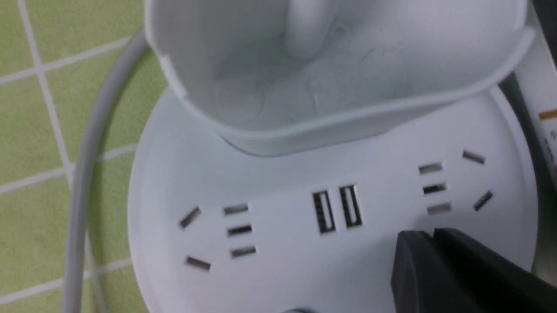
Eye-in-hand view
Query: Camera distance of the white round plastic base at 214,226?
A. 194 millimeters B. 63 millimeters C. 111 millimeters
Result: C
